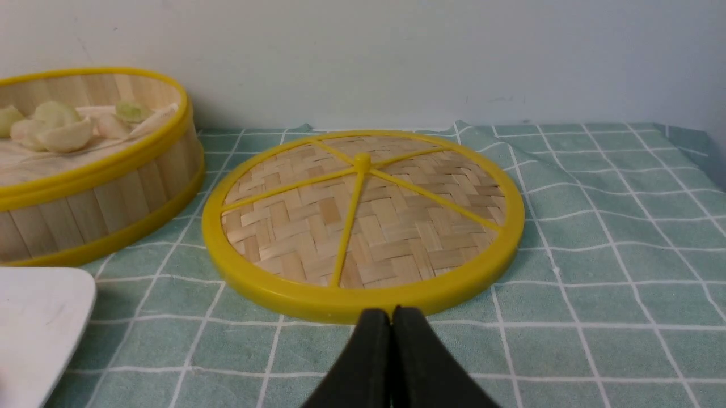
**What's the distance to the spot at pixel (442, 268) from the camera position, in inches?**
Approx. 13.7 inches

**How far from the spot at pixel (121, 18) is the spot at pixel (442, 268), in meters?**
Approx. 0.419 meters

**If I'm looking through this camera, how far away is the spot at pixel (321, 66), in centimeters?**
Approx. 54.3 centimeters

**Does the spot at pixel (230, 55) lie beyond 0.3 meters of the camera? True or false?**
True

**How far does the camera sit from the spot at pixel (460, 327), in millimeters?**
Approx. 328 millimeters

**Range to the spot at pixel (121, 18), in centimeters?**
Approx. 52.2 centimeters

